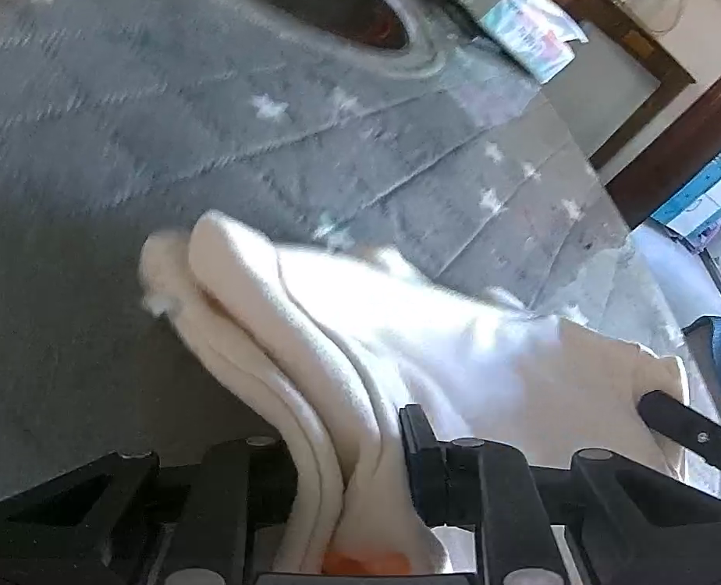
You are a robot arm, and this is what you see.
[INFO] Euclidean distance the surface at (x=84, y=352) to the surface at (x=619, y=182) (inches): 95
[INFO] the surface at (x=514, y=475) range from camera (inches): 4
[INFO] measured depth of the surface at (x=5, y=409) (inches): 6
